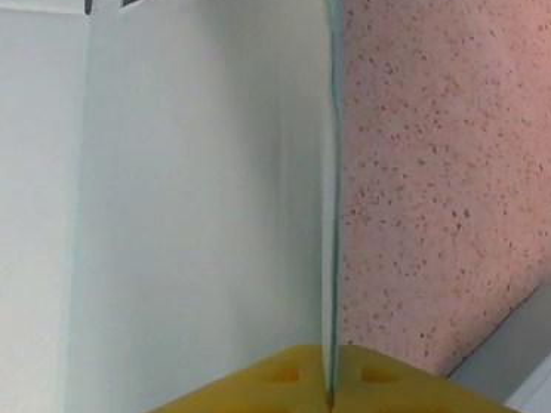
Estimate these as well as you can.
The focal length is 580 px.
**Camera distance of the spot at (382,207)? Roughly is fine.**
264 millimetres.

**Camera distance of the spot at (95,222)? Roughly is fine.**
188 millimetres.

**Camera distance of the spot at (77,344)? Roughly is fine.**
189 millimetres.

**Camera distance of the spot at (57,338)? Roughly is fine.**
193 millimetres.

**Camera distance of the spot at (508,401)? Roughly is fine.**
237 millimetres.

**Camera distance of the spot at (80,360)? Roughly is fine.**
187 millimetres.

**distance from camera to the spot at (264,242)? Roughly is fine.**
133 millimetres.

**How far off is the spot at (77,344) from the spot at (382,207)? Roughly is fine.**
140 millimetres.

